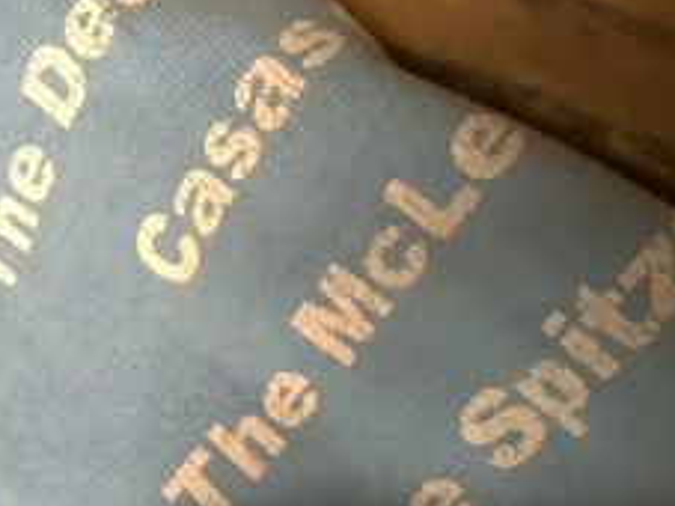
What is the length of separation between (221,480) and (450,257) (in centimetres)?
3.6

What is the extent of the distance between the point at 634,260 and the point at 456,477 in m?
0.03

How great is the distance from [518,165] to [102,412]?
5.5cm

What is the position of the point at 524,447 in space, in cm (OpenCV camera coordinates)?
(1.8, 2.0, 10.1)

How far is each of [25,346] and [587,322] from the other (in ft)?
0.21

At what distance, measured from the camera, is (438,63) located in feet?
0.38

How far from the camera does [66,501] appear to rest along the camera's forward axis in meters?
0.12

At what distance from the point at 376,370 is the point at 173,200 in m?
0.03

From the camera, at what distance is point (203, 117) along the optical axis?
0.10 meters

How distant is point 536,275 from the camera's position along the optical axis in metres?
0.10

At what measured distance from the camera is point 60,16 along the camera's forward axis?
0.337ft

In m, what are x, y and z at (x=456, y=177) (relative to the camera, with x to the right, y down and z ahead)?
(0.011, -0.007, 0.097)

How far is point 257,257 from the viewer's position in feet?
0.34

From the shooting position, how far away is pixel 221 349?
0.355 ft

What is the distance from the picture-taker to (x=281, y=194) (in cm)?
10.2

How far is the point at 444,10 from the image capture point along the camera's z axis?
116 millimetres

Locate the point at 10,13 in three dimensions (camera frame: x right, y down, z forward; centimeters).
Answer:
(-3.6, -2.7, 10.5)

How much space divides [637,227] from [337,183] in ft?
0.09
